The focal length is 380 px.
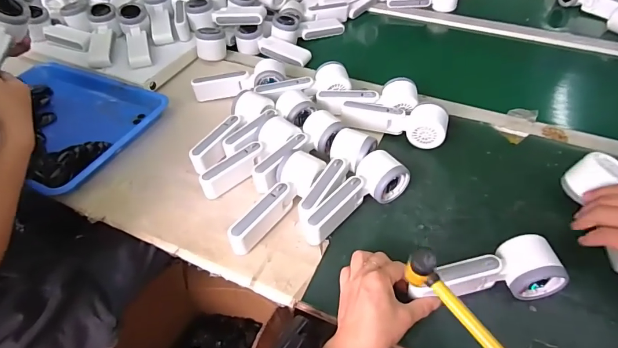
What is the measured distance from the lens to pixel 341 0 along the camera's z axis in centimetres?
90.4

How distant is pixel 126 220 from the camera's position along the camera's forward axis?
0.530 metres

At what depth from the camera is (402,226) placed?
513 mm

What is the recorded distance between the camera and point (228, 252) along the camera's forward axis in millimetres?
490

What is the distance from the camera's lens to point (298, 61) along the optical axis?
2.558 feet

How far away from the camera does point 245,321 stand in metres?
1.014

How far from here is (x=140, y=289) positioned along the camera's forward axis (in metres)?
0.707

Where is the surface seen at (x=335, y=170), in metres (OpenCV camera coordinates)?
(0.036, -0.004, 0.518)

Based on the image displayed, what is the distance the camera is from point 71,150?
58.6cm

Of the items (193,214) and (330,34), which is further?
(330,34)

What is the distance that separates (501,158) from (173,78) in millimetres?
611

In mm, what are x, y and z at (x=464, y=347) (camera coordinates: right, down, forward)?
(160, 178, 393)

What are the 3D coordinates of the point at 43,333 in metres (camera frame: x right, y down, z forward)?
(-0.383, 0.230, 0.551)

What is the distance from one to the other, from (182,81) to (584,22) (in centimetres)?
94.3

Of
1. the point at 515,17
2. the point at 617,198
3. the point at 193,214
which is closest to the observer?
the point at 617,198

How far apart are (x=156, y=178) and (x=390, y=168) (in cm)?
35.1

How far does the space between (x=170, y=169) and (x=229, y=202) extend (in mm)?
122

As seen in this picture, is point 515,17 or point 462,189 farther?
point 515,17

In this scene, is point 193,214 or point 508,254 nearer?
point 508,254

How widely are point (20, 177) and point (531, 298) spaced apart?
61.2 cm

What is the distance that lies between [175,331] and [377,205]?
0.652 m

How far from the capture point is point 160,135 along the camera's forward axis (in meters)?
0.646

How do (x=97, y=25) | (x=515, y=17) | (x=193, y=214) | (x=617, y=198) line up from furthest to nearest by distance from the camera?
(x=515, y=17) > (x=97, y=25) > (x=193, y=214) > (x=617, y=198)
